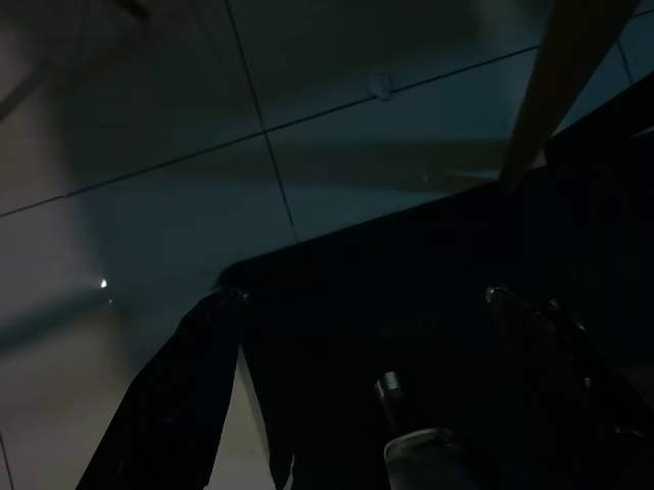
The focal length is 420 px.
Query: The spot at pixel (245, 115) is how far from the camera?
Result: Approx. 71.3 centimetres.
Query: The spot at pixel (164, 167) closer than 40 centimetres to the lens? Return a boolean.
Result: False
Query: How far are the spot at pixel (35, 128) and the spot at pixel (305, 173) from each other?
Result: Approx. 52.9 centimetres.
